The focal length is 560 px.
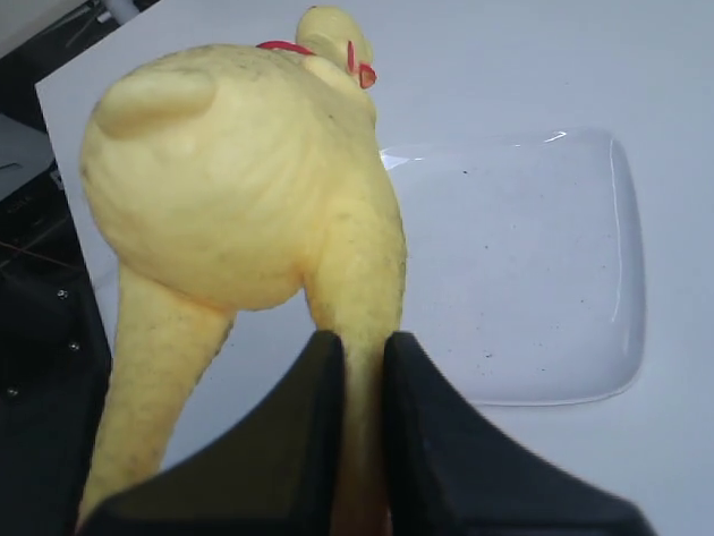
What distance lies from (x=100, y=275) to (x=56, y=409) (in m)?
0.15

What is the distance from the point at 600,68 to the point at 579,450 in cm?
34.6

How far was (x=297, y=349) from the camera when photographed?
1.555 ft

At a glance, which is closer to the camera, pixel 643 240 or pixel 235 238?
pixel 235 238

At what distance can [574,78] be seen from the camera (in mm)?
520

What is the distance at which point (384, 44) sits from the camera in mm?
636

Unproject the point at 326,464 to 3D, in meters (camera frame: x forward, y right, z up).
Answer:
(0.068, -0.004, -0.023)

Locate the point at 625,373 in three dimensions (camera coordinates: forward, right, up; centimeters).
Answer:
(38.1, 18.0, -7.0)

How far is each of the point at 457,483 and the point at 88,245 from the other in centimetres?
65.4

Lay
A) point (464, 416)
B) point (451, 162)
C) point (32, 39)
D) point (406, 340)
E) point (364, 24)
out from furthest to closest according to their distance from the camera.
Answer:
point (32, 39) > point (364, 24) > point (451, 162) > point (406, 340) > point (464, 416)

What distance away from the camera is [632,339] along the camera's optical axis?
0.39 m

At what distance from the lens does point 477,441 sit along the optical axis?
75 millimetres

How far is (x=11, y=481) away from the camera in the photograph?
49.5cm

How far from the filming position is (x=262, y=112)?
0.418 feet

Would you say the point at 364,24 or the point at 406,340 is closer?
the point at 406,340

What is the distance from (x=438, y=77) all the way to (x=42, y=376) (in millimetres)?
491

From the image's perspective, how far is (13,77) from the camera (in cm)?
119.1

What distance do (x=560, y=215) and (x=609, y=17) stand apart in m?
0.24

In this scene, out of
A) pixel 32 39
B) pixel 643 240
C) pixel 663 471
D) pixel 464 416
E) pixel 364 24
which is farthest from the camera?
pixel 32 39

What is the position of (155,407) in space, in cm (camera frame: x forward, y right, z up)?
(13.4, -4.7, -3.3)

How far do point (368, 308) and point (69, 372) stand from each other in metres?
0.50

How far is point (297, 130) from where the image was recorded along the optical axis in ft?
0.43

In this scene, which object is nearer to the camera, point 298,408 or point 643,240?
point 298,408
